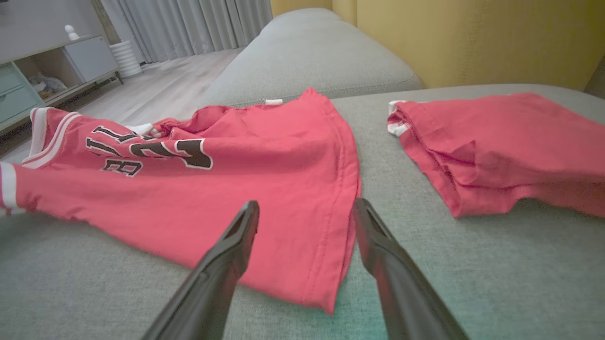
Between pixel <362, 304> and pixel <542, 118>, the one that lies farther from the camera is pixel <542, 118>.
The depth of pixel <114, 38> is 252 cm.
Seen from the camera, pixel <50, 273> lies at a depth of 17 cm.
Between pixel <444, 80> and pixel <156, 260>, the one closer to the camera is pixel <156, 260>.
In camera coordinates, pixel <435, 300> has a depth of 6 cm.
